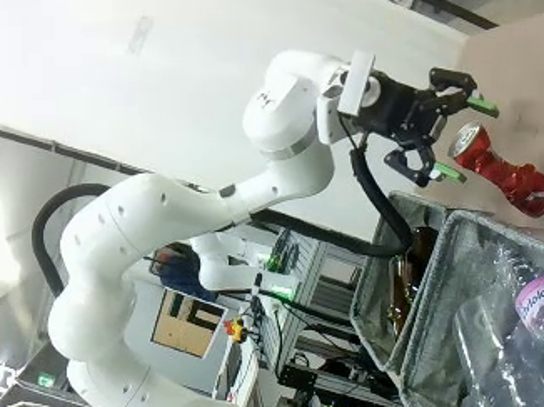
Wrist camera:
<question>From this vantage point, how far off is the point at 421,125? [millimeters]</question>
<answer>729</answer>
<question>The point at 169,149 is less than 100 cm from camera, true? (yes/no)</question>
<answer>No</answer>
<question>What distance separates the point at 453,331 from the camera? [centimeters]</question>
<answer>62.7</answer>
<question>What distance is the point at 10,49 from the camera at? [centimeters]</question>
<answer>188.3</answer>
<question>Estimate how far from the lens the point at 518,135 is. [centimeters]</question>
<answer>76.9</answer>
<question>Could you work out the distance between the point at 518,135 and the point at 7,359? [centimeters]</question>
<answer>471.8</answer>
